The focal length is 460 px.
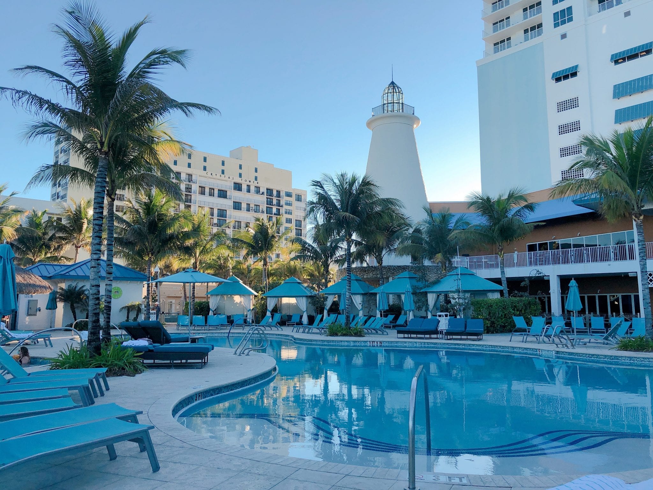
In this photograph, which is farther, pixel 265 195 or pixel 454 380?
pixel 265 195

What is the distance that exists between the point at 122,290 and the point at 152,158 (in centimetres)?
1391

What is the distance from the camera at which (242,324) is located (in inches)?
955

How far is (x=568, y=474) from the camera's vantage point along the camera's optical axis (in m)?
3.97

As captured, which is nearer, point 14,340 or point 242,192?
point 14,340

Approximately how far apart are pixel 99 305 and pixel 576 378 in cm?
1001

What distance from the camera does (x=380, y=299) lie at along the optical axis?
22016 mm

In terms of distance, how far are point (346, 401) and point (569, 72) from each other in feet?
114

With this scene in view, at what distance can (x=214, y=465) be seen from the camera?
3.86 meters

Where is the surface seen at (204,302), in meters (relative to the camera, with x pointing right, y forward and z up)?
(-7.66, 28.95, -3.60)

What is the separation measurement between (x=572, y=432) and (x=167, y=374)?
707 cm

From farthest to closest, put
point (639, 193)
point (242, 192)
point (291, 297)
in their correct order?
point (242, 192)
point (291, 297)
point (639, 193)

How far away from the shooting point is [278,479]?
11.7 feet

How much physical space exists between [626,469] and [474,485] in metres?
2.28

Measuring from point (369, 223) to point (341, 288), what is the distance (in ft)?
20.8

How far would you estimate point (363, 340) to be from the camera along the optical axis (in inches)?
659

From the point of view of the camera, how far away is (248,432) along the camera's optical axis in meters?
5.99

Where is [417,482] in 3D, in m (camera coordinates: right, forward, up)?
(0.71, 3.58, -1.84)

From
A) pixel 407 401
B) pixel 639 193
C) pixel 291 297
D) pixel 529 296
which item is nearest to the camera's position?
pixel 407 401

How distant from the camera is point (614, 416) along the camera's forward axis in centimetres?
679

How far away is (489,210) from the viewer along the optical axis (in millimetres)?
20875

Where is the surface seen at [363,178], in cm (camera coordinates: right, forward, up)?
(156, 1920, 276)

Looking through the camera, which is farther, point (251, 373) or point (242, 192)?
point (242, 192)
